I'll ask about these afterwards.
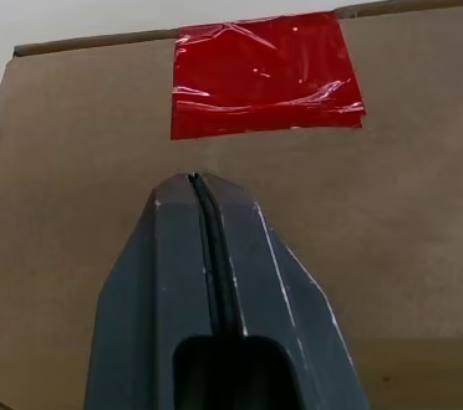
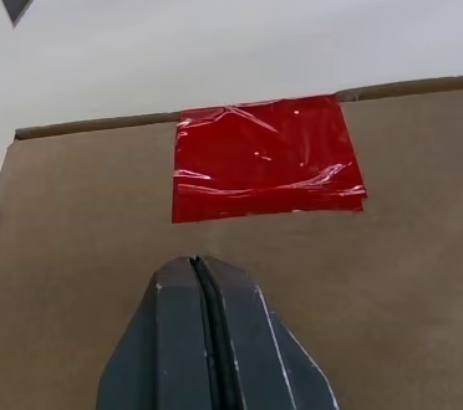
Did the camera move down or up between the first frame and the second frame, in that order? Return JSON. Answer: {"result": "up"}
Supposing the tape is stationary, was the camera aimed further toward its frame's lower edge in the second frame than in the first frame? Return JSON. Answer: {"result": "no"}
